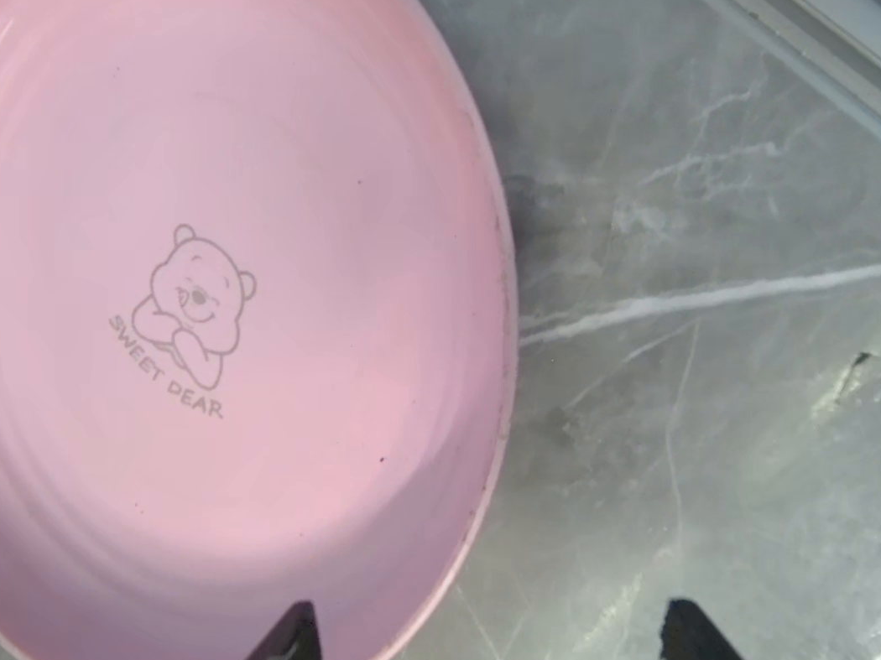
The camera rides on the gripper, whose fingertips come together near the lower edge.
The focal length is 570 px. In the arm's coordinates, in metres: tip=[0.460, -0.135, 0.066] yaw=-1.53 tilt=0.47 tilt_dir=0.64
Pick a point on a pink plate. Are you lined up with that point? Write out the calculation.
Pink plate: pixel (176, 257)
Where the gripper would land: (542, 500)
Offset right in the picture ≈ -0.104 m
Offset up in the picture ≈ 0.059 m
Picture right, in the arm's axes = (cos(yaw), sin(yaw)) = (cos(-1.53), sin(-1.53)) = (0.041, -0.999)
Picture up, in the arm's axes = (-sin(yaw), cos(yaw)) = (0.999, 0.041)
Move = offset right * picture right + offset up * picture up = -0.104 * (0.041, -0.999) + 0.059 * (0.999, 0.041) = (0.055, 0.106) m
Target = tip + move = (0.460, -0.135) + (0.055, 0.106) = (0.515, -0.029) m
Distance to move = sqrt(0.055^2 + 0.106^2) = 0.119 m
Lined up (within 0.02 m)? 0.119 >= 0.02, so no
